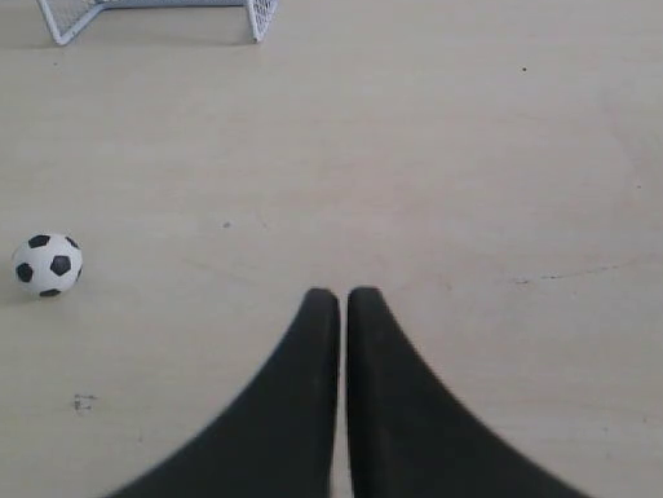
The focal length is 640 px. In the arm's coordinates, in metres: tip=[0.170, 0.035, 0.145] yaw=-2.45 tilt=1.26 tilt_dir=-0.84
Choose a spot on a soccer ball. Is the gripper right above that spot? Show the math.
Soccer ball: at (45, 260)
Where the gripper would land: below the picture
Gap right in the picture ≈ -0.172 m
Gap up in the picture ≈ 0.155 m
Picture right, in the arm's axes = (cos(yaw), sin(yaw)) = (cos(-2.45), sin(-2.45)) = (-0.770, -0.638)
Picture up, in the arm's axes = (-sin(yaw), cos(yaw)) = (0.638, -0.770)
Move = gap right × picture right + gap up × picture up = -0.172 × (-0.770, -0.638) + 0.155 × (0.638, -0.770) = (0.231, -0.010) m
Goal = tip + move = (0.170, 0.035) + (0.231, -0.010) = (0.401, 0.025) m
Length of the move = √(0.231² + (-0.010)²) = 0.231 m
Lined up (within 0.02 m)? 0.231 ≥ 0.02, so no
